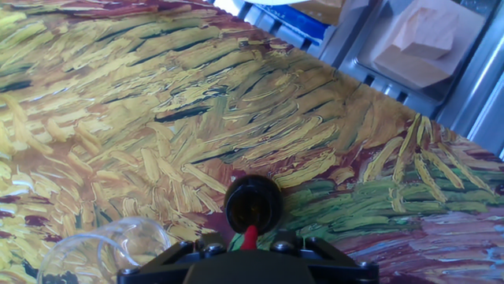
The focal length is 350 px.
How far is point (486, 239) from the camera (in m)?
0.377
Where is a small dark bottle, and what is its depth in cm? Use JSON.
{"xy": [253, 207], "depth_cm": 29.6}
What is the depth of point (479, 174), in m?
0.381
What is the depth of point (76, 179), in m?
0.403
